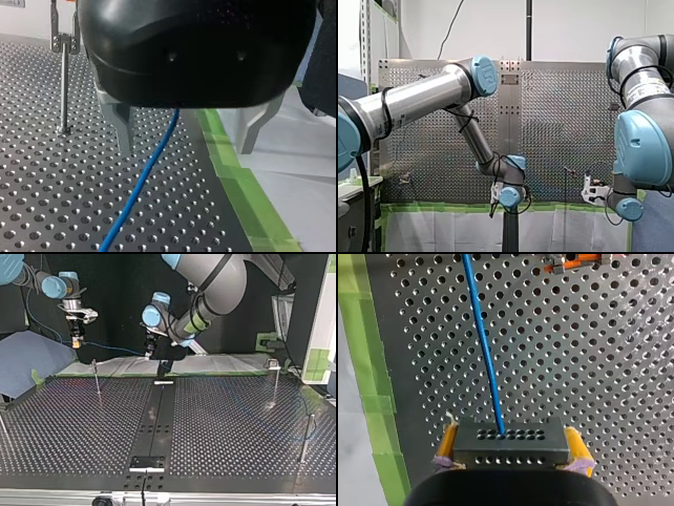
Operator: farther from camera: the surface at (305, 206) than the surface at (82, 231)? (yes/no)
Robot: Yes
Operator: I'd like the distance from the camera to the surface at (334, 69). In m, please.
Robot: 0.712 m
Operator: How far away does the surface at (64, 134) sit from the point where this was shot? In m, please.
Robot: 0.406 m
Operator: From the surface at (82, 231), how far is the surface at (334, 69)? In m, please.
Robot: 0.654 m
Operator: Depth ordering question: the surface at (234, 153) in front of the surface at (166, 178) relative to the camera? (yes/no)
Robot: No
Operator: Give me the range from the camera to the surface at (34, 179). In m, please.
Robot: 0.322 m
